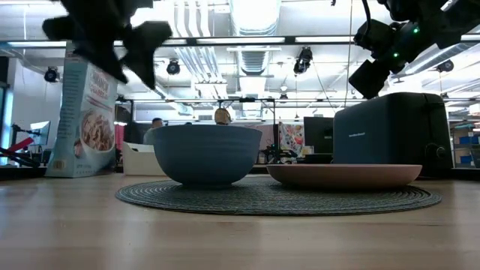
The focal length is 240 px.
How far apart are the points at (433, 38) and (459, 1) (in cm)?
6.8
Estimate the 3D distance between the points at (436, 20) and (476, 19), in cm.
5.9
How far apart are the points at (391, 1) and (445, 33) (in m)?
0.104
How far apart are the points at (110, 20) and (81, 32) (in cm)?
4.1
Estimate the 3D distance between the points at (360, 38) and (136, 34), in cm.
40.3
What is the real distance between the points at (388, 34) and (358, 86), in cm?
11.0
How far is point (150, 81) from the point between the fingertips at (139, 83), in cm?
3.7
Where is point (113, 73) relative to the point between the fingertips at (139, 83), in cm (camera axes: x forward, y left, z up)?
-1.0, 3.5, 1.3
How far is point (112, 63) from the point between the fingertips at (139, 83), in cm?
4.6
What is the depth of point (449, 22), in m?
0.379
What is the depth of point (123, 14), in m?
0.310
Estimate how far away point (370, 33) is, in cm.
47.8
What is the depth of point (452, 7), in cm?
39.6
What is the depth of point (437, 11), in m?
0.394
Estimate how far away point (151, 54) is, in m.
0.277
